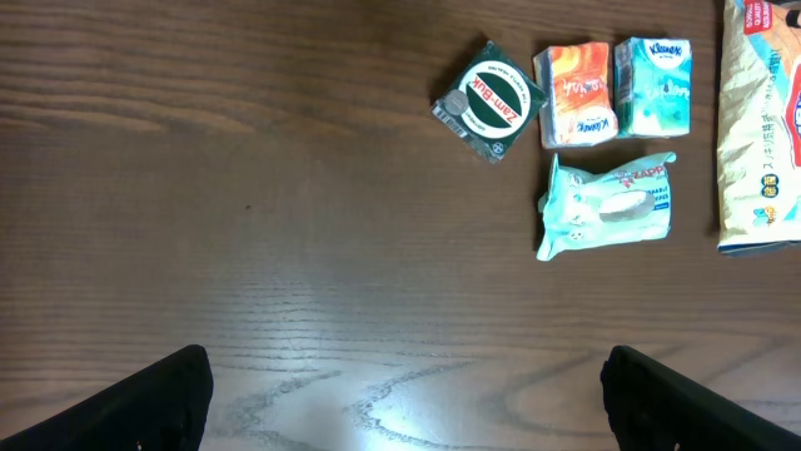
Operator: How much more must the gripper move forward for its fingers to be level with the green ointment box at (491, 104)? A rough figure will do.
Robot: 0.23 metres.
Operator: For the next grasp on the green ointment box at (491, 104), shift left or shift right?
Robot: Right.
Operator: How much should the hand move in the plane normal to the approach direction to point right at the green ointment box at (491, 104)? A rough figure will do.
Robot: Right by 0.06 metres; up by 0.02 metres.
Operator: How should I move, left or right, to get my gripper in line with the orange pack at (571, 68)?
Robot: Right.
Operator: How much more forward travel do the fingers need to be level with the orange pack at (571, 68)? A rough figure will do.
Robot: 0.25 metres.
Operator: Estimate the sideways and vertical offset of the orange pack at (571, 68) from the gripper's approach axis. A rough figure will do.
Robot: Right by 0.12 metres; up by 0.05 metres.
